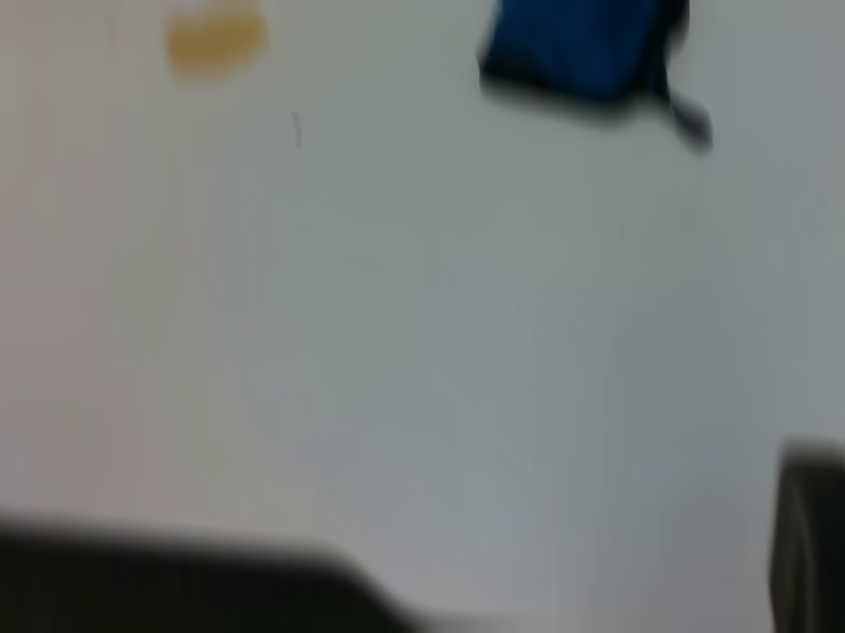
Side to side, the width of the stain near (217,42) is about 6.5 cm.
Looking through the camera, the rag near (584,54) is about 61.7 cm away.
